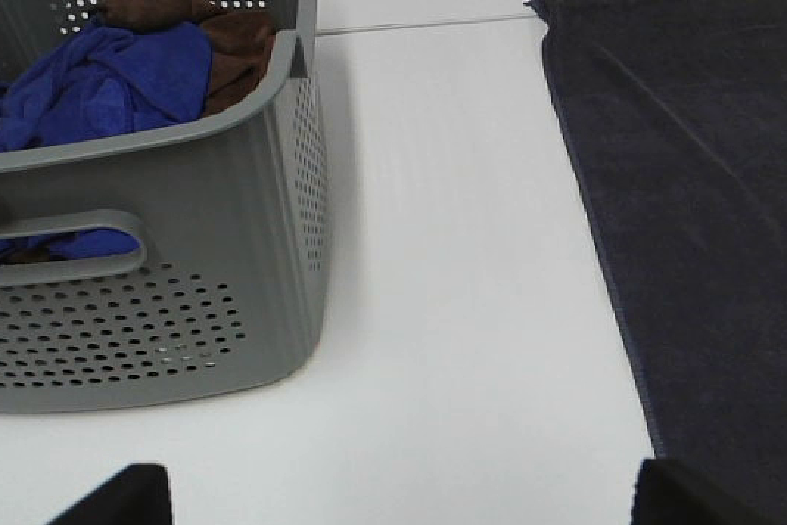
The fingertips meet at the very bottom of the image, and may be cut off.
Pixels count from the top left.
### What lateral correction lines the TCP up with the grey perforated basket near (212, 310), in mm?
92 mm left

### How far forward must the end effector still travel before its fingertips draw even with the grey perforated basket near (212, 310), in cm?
~24.8 cm

